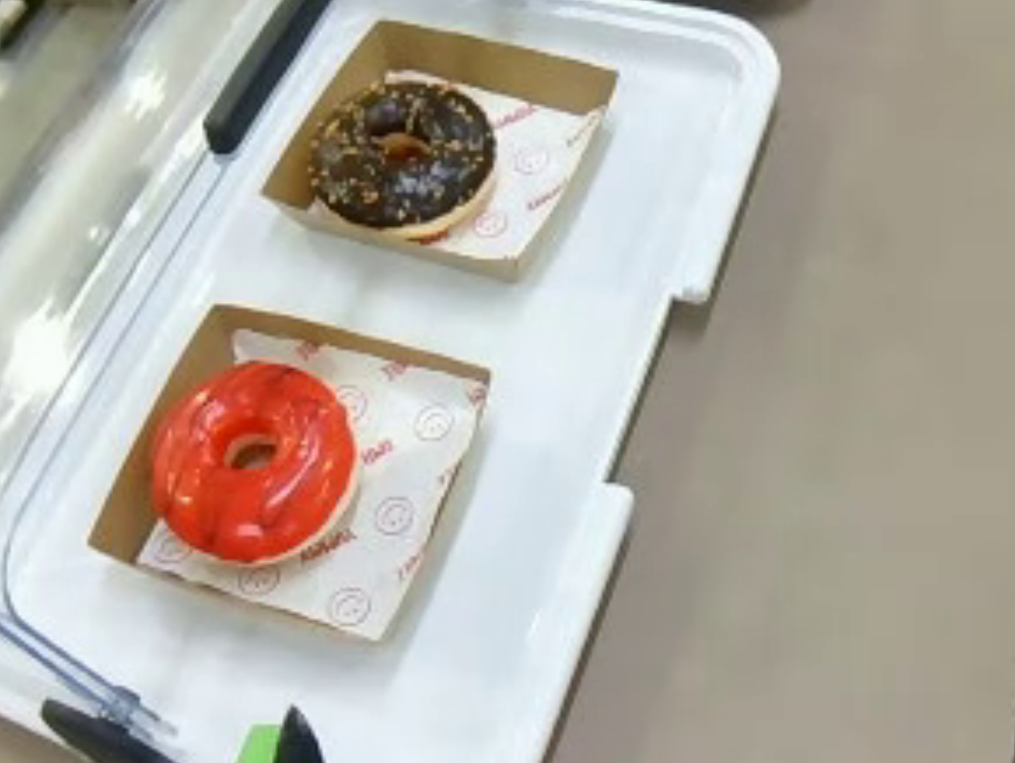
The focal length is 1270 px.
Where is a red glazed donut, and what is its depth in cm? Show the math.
Location: (253, 477)
Edge pixels: (155, 462), (355, 462)
Apparent size = 355 - 155 = 200 px
True size ≈ 8.7 cm
Distance = focal length · true size / apparent size = 1270 · 8.7 / 200 = 55.2 cm
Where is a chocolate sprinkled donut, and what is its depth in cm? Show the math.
Location: (407, 152)
Edge pixels: (315, 138), (490, 173)
Apparent size = √((490 - 315)² + (173 - 138)²) = 178 px
True size ≈ 9.1 cm
Distance = focal length · true size / apparent size = 1270 · 9.1 / 178 = 64.9 cm
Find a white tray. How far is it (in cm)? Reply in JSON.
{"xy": [432, 715], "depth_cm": 48.6}
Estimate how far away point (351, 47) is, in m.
0.670
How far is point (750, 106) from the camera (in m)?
0.621
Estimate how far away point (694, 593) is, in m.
0.517
